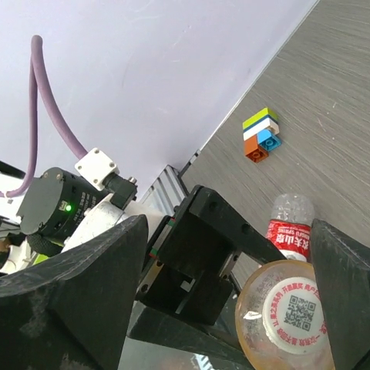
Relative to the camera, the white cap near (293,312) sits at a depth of 5.1 inches.
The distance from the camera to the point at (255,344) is 6.6 inches.
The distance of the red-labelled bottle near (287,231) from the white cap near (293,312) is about 13.4 inches.
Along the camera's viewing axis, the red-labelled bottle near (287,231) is 17.9 inches out.
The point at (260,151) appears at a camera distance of 24.2 inches.
